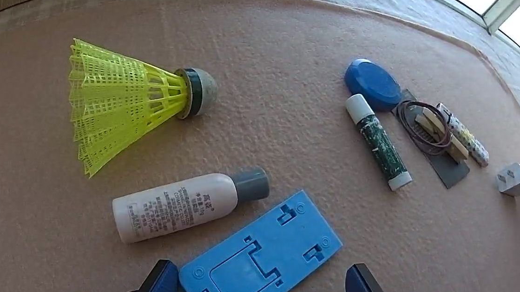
**Question:** Width of the small white bottle located at (171, 207) please. A rough figure will do. Tell me briefly.
**Answer:** About 0.02 metres.

**Question:** Could you estimate how far the small white bottle located at (171, 207) is from the camera? A rough figure will do. Tell me briefly.
**Answer:** It's 0.11 metres away.

**Question:** Need depth of the yellow shuttlecock located at (120, 96) from the camera. A rough figure will do. Tell me briefly.
**Answer:** Depth: 0.10 metres.

